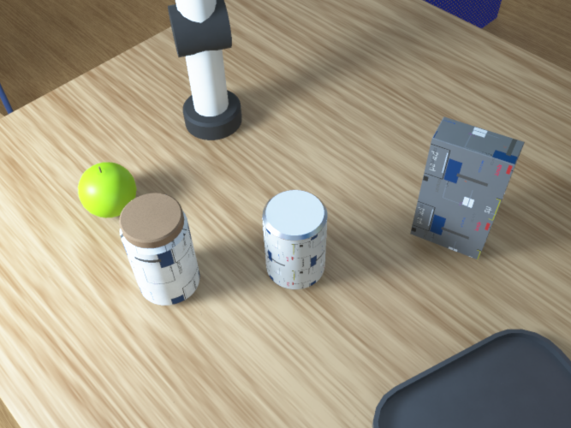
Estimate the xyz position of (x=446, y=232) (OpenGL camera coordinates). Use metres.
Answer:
(0.201, -0.023, -0.786)

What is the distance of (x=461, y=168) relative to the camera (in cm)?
69.7

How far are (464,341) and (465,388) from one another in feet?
0.19

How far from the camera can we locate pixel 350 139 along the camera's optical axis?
93.5 cm

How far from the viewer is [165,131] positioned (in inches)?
37.56

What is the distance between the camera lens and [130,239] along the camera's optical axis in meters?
0.66

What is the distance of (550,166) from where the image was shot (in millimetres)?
893

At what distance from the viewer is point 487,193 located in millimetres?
705

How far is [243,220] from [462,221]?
283 mm

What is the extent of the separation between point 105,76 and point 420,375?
70.2cm

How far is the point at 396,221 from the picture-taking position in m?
0.84

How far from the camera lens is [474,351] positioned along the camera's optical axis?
0.71 meters

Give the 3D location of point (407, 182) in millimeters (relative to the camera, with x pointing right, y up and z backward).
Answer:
(171, 44, -879)

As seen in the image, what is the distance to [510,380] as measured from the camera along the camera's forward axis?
27.21 inches

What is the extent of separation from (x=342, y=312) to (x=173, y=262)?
21.1 cm

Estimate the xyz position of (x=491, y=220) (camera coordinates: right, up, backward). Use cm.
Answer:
(24.0, -0.7, -73.3)

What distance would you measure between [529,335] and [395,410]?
18.0 centimetres

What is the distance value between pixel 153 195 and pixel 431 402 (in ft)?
1.24
